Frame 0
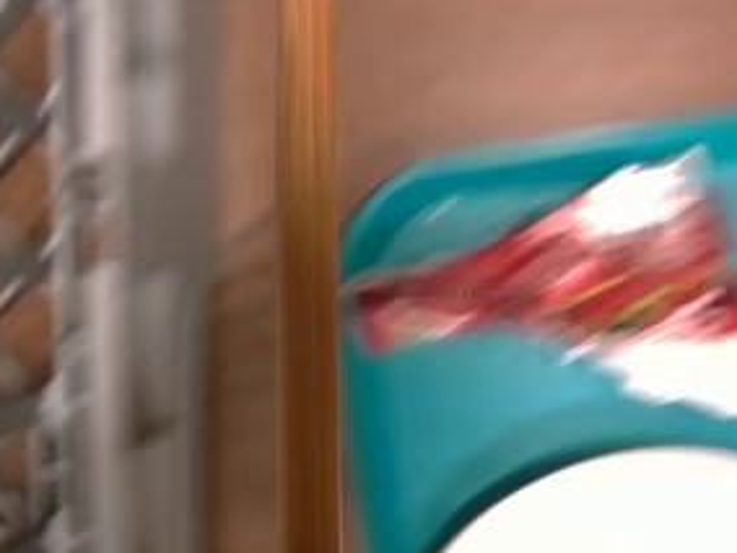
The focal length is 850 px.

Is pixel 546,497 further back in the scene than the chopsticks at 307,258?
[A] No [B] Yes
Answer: B
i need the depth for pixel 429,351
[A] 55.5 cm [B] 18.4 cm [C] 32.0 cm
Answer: C
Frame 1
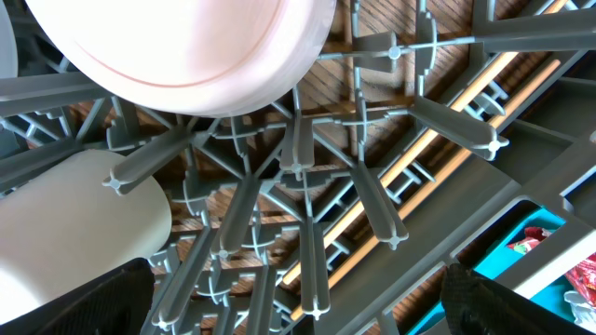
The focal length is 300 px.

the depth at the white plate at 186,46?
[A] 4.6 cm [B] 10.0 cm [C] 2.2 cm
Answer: B
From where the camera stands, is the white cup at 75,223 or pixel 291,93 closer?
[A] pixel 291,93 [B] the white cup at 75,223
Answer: B
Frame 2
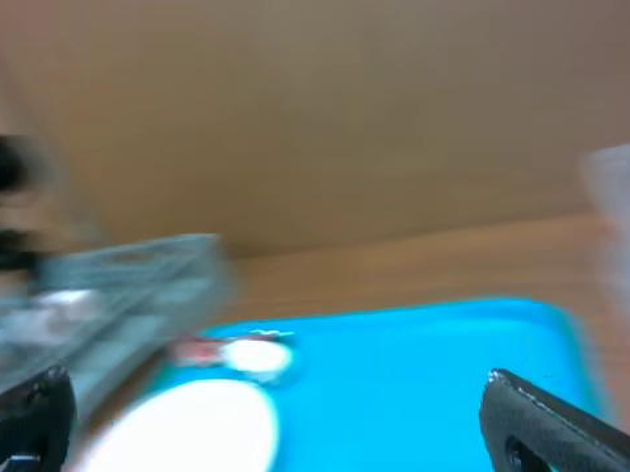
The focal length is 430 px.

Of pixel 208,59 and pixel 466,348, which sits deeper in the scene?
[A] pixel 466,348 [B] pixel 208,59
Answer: B
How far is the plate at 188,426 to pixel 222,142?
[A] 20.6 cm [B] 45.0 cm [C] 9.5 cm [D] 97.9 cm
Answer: B
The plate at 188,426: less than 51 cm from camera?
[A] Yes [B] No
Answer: A
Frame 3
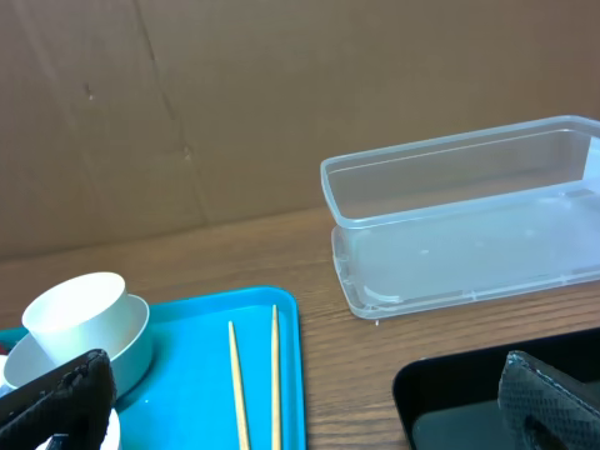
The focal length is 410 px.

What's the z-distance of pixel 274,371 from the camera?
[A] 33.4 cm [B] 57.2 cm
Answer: A
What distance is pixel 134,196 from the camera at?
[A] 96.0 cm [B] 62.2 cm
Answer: B
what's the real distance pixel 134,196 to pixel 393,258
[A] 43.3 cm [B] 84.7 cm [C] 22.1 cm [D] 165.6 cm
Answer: A
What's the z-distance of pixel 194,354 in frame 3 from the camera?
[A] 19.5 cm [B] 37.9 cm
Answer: B
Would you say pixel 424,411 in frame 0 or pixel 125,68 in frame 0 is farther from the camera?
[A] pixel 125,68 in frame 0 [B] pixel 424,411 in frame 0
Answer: B
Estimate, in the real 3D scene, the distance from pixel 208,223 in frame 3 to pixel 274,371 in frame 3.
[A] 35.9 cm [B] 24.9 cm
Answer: A
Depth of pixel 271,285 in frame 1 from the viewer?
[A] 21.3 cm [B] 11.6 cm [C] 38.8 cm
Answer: A
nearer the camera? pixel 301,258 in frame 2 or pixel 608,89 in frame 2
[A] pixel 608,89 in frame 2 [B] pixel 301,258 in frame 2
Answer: A
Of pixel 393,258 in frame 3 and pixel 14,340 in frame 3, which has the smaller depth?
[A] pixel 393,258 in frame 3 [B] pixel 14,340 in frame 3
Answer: A
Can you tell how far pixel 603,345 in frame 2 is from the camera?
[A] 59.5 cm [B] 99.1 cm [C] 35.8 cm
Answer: C
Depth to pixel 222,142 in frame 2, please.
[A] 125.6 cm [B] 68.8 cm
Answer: B
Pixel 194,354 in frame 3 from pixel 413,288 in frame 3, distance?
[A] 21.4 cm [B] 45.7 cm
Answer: A
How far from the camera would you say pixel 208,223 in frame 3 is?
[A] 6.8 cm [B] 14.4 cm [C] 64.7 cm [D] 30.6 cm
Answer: C
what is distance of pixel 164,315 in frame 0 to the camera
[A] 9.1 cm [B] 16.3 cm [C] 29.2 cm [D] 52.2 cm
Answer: C
